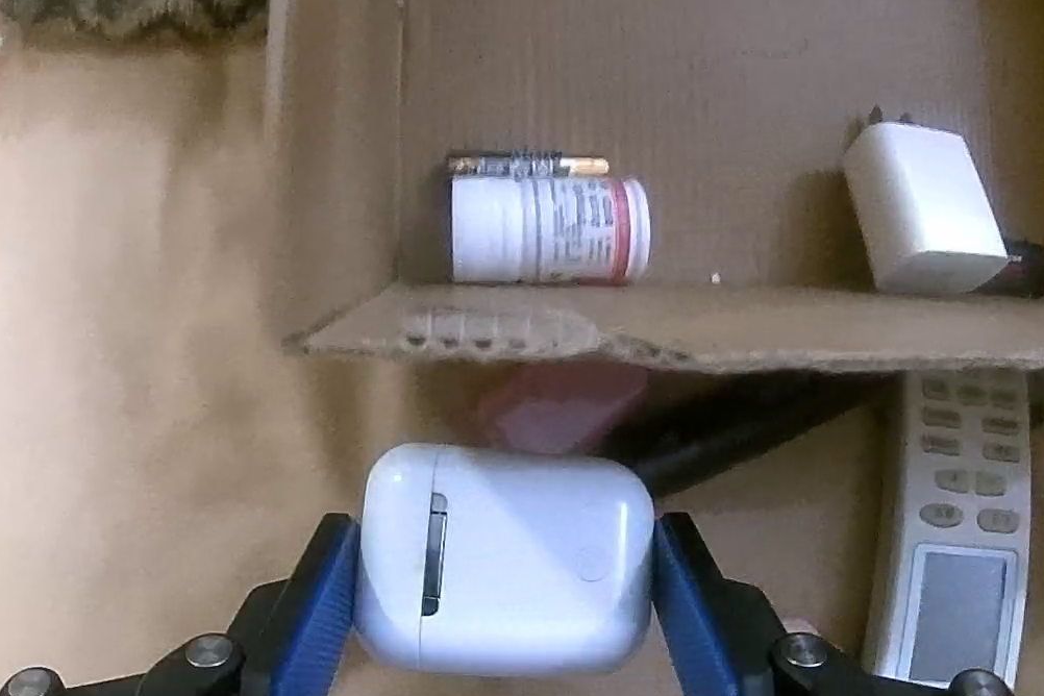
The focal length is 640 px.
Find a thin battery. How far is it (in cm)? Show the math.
Pixel: (529, 164)
Endpoints: (446, 165), (609, 165)
Span in the image = 609 − 446 = 163 px
Actual span ≈ 4.2 cm
Depth = focal length × actual span / span in the image = 640 × 4.2 / 163 = 16.5 cm
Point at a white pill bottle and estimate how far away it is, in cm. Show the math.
Pixel: (549, 231)
Endpoints: (451, 230), (651, 230)
Span in the image = 651 − 451 = 200 px
Actual span ≈ 4.7 cm
Depth = focal length × actual span / span in the image = 640 × 4.7 / 200 = 15.0 cm
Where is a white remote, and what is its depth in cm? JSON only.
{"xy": [955, 536], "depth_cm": 13.4}
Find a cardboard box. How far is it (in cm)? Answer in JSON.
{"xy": [774, 352], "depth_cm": 7.9}
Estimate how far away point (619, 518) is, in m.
0.11
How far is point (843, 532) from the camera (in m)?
0.15
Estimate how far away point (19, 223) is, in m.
0.16
